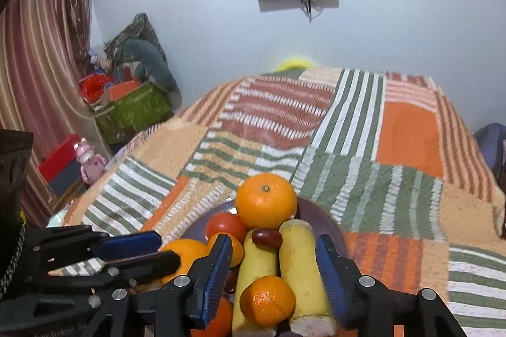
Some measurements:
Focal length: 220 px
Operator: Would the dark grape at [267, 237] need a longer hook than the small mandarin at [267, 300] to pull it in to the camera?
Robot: yes
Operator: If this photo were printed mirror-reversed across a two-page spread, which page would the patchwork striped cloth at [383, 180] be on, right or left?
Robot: left
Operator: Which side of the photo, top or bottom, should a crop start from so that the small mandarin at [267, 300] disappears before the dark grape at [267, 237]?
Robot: bottom
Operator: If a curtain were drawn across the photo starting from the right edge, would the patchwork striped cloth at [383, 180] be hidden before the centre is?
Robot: yes
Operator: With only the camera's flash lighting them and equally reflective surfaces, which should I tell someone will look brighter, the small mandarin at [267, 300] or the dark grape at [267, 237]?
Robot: the small mandarin
